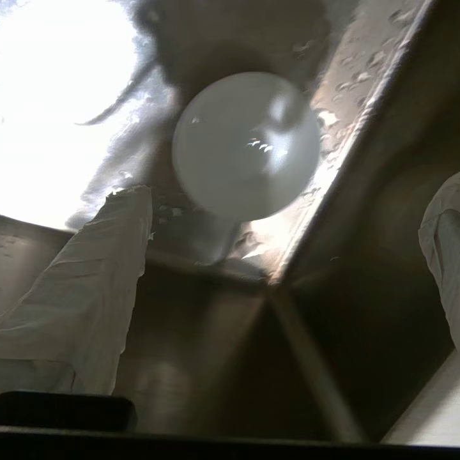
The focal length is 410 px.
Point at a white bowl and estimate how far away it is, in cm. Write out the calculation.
Location: (246, 131)
Endpoints: (183, 188), (308, 105)
Size in pixels = sqrt((308 - 183)^2 + (188 - 105)^2) = 150 px
True size: about 13.4 cm
Distance = focal length * true size / size in pixels = 410 * 13.4 / 150 = 36.6 cm
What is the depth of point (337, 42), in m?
0.344
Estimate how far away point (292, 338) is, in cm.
39.1
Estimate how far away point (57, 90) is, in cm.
31.3
